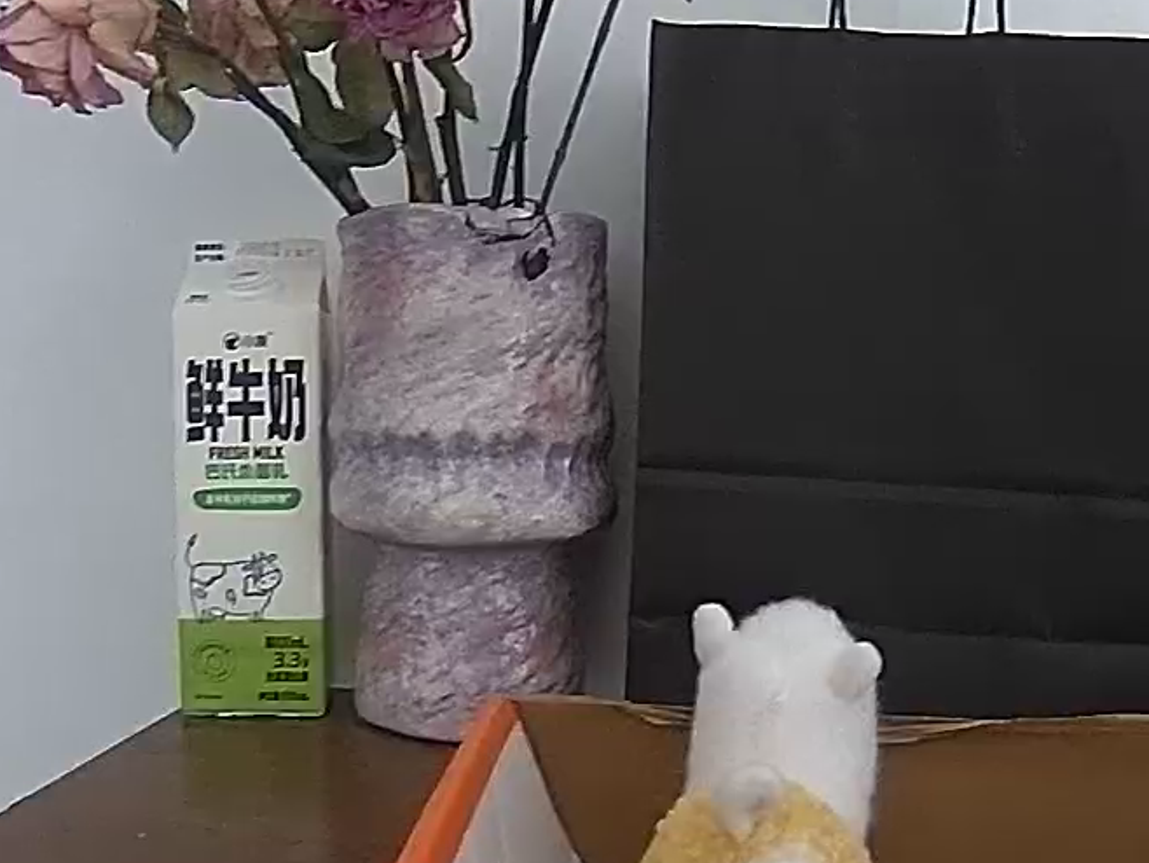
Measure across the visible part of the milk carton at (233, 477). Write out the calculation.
Actual size ≈ 7.0 cm
Edge pixels: (178, 478), (323, 477)
Apparent size = sqrt((323 - 178)^2 + (478 - 477)^2) = 145 px
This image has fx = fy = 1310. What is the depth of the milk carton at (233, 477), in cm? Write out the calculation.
Distance = focal length * actual size / apparent size = 1310 * 7.0 / 145 = 63.2 cm
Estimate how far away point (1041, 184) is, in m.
0.49
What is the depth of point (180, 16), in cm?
55.4
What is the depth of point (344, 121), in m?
0.56
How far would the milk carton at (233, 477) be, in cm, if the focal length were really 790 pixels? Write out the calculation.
Distance = focal length * actual size / apparent size = 790 * 7.0 / 145 = 38.1 cm
